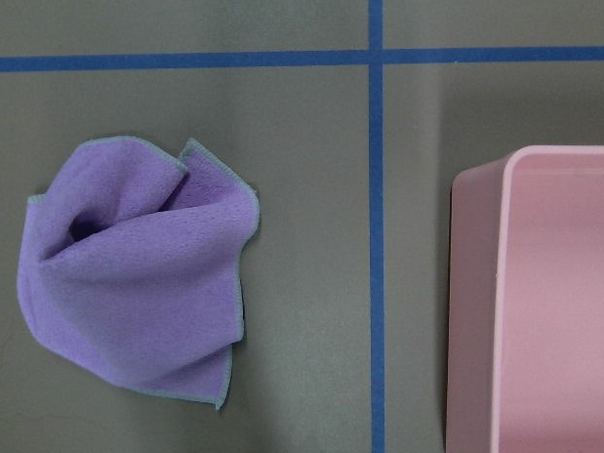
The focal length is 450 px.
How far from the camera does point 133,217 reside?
0.299 metres

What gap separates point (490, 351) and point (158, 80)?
274 mm

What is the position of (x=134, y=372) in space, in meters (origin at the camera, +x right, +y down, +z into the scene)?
(-0.114, 0.099, 0.308)

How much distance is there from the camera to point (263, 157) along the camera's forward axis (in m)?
0.323

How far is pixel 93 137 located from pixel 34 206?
0.204 ft

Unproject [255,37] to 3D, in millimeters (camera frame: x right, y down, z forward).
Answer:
(-33, -132, 314)

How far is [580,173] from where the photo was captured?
322mm

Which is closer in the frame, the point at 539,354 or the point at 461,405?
the point at 461,405

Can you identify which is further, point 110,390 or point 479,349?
point 110,390

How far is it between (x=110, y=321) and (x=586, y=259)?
334 millimetres

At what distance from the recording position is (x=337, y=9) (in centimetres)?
31.3

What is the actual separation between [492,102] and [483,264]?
13.2cm

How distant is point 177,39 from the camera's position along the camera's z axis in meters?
0.314

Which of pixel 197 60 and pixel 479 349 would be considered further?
pixel 197 60

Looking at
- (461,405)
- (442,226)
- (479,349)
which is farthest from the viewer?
(442,226)

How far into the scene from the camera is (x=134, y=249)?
10.63 inches

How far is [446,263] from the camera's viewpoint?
331 mm

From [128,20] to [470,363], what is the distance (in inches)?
12.61

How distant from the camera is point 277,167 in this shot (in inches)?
12.75

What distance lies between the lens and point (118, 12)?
31.1 centimetres

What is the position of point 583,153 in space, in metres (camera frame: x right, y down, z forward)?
(0.141, -0.036, 0.223)

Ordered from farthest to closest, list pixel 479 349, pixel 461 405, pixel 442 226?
pixel 442 226, pixel 461 405, pixel 479 349

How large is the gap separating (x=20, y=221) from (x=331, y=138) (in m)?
0.231
